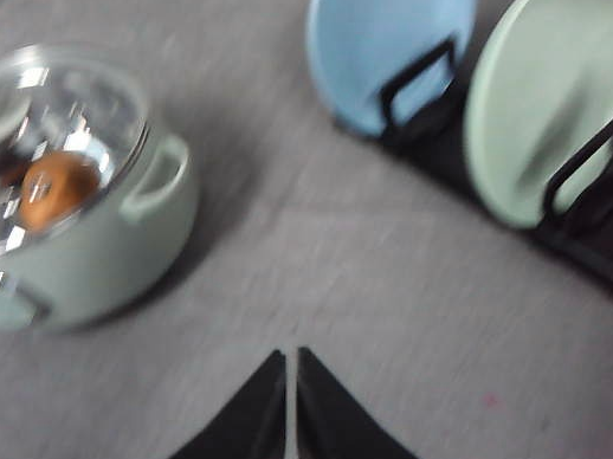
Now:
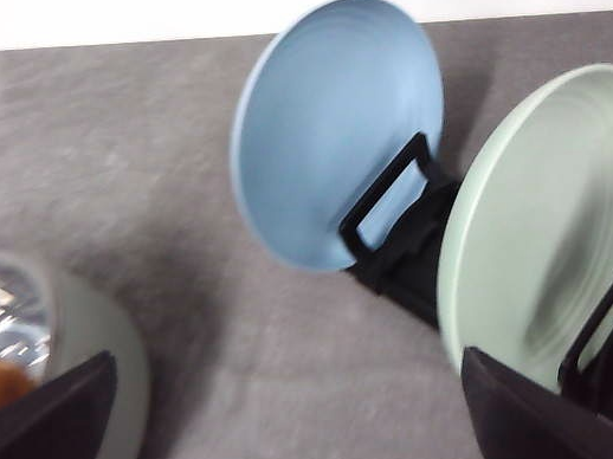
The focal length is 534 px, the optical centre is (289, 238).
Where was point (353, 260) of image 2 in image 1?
[385, 124]
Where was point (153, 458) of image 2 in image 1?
[192, 256]
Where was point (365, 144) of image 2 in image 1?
[409, 36]
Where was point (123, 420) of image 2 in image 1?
[185, 205]
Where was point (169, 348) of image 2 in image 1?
[213, 183]
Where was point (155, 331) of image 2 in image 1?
[201, 171]
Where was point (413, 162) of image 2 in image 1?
[445, 56]
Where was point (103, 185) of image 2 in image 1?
[159, 62]
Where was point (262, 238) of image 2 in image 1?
[326, 75]
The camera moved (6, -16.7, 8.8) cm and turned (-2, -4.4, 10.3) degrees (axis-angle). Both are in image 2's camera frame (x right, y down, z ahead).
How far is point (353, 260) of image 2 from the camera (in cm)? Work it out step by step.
In image 1: (385, 124)
Lens distortion: small
Corrected for the turn = (385, 124) rotated by (2, 4.4, -10.3) degrees = (404, 83)
Parallax in y = 83 - 260 = -177 px
Pixels from centre = 83 - 238 = -155 px
Depth = (focal length · move down - pixels from centre · move ahead) / parallax = (534 · (-16.7) - (-155) · 8.8) / (-177) = (-8917.8 - (-1364)) / (-177) = -7553.8 / (-177) = 42.7 cm
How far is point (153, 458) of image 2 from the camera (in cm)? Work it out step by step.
In image 1: (192, 256)
Lens distortion: small
Corrected for the turn = (192, 256) rotated by (2, 4.4, -10.3) degrees = (237, 251)
Parallax in y = 251 - 458 = -207 px
Pixels from centre = 251 - 238 = 13 px
Depth = (focal length · move down - pixels from centre · move ahead) / parallax = (534 · (-16.7) - 13 · 8.8) / (-207) = (-8917.8 - 114.4) / (-207) = -9032.2 / (-207) = 43.6 cm
